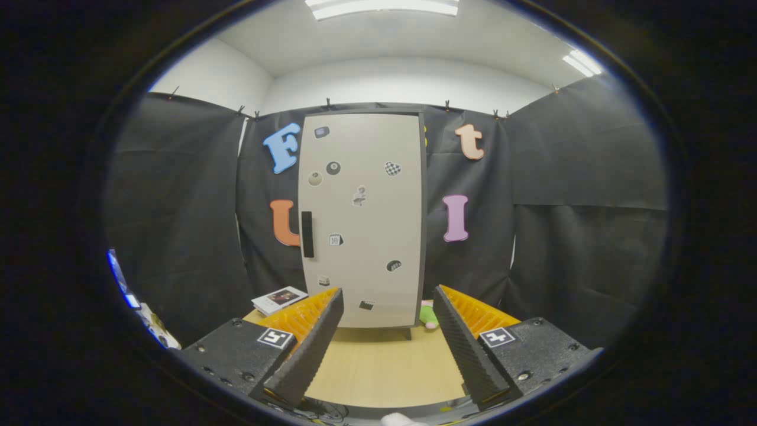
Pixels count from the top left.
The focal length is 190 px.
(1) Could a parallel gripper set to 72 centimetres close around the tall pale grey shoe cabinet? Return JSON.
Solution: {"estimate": true}
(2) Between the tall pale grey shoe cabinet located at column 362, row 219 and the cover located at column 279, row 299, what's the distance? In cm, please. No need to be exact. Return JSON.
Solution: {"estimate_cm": 65}
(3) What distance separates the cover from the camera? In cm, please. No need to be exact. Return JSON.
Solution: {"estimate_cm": 72}
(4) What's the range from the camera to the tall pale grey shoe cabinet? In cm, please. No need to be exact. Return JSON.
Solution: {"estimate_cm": 55}
